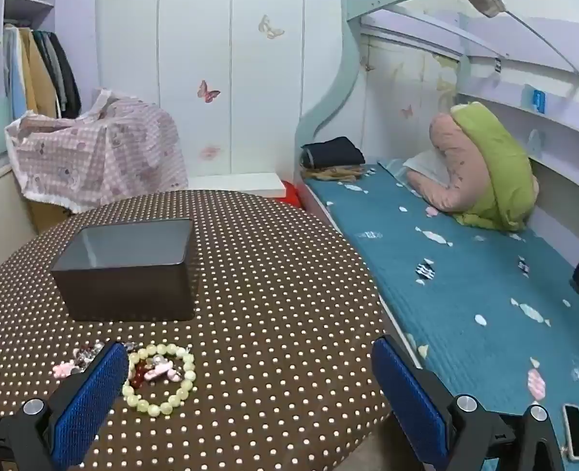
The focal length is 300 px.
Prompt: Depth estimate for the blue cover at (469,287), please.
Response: about 0.82 m

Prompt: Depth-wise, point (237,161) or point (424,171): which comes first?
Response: point (424,171)

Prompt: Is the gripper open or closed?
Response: It is open.

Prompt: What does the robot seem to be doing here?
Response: It seems to be getting ready to pick up the beaded jewelry on the table, perhaps to put it in the box.

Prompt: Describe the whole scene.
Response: A round table with a brown polka-dot cloth holds an open dark box and some beaded jewelry. Beside it is a bed with a teal patterned sheet, with a pink and a green item piled at the far end. Behind them are pale panels with butterfly decorations, a checked pink cloth and some hanging clothes.

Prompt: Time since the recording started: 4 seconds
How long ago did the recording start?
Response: 4 seconds ago

